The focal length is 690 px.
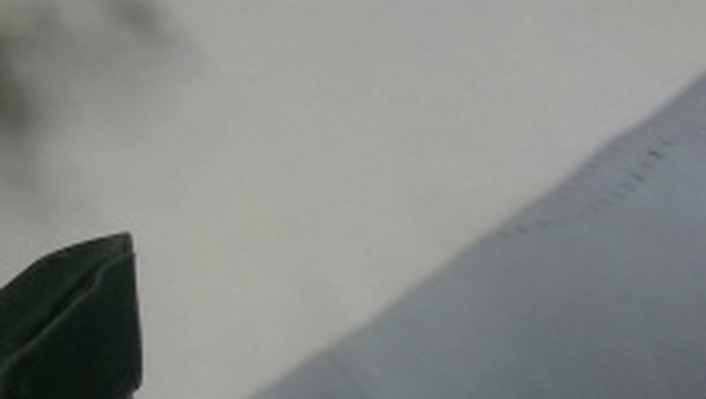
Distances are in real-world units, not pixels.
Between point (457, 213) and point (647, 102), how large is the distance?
0.286 feet

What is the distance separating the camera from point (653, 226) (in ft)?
0.653

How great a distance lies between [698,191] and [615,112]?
0.059 meters

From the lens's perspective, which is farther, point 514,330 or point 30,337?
point 514,330

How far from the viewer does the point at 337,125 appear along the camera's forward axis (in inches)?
11.02

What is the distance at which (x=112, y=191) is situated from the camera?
0.276 m

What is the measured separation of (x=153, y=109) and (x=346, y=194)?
0.359 ft

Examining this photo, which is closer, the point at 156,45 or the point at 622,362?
the point at 622,362

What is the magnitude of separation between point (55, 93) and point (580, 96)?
0.237 metres

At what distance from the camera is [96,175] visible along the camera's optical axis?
0.284 metres

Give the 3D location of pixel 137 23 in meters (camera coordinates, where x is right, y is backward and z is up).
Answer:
(-0.111, -0.359, 0.090)

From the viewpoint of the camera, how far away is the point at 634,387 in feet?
0.554

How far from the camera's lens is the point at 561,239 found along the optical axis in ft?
0.713

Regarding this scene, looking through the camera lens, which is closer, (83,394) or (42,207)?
(83,394)

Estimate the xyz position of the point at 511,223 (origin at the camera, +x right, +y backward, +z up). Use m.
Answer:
(0.053, -0.230, -0.008)

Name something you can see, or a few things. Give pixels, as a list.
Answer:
- fabric (704, 330)

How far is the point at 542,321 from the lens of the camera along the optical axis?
0.189 meters

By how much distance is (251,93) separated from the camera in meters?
0.305
